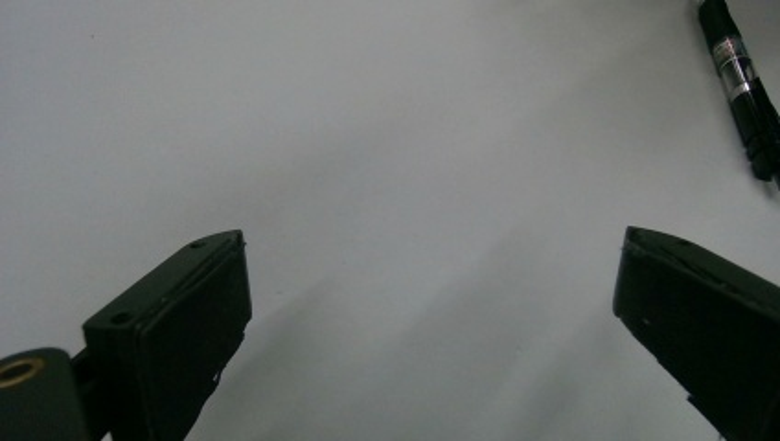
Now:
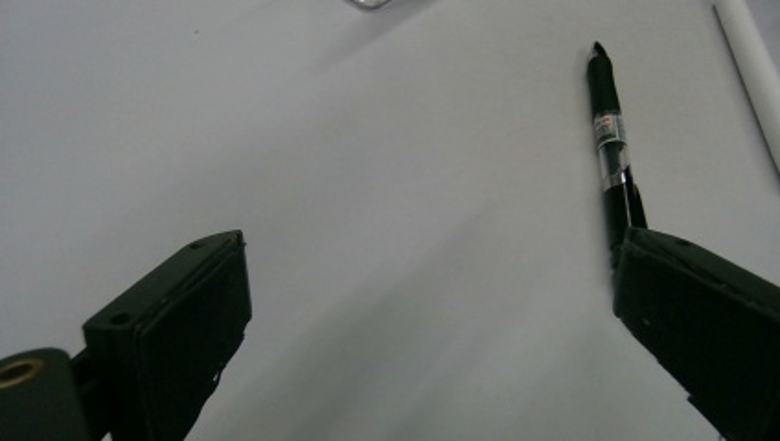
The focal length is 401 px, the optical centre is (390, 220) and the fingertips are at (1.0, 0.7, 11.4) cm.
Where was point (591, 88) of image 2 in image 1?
[704, 26]
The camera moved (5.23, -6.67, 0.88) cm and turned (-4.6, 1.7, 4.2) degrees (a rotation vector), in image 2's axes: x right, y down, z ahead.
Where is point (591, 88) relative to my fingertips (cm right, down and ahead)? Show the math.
Same point in image 1: (704, 26)
Lens distortion: small
With the camera's turn undone = (704, 26) rotated by (4.6, -1.7, -4.2) degrees = (682, -33)
Shift in y = -33 − 88 = -121 px
Pixels from centre = -33 − 220 = -253 px
Depth = (focal length × move down − pixels from centre × move ahead) / shift = (401 × (-6.67) − (-253) × 0.88) / (-121) = (-2674.67 − (-222.64)) / (-121) = -2452.03 / (-121) = 20.3 cm
Right of the camera ≈ 10.3 cm
Down from the camera ≈ -6.8 cm
From the fingertips = (right, down, depth) − fingertips = (10.3, -6.8, 20.3) − (1.0, 0.7, 11.4) = (9.3, -7.5, 8.9) cm
Would the fingertips close on that exact spot? no
